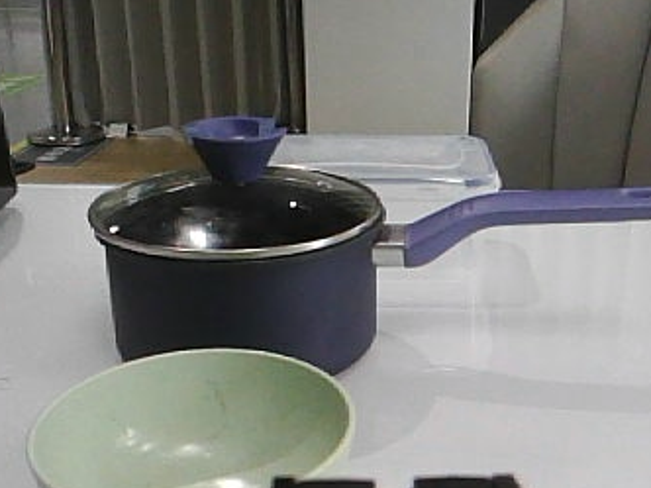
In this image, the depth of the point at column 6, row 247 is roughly 31.1 inches.
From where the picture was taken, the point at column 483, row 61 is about 65.8 inches away.
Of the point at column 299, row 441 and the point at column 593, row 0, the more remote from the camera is the point at column 593, row 0.
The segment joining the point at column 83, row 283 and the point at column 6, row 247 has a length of 4.3 inches.
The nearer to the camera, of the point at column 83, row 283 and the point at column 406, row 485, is the point at column 406, row 485.
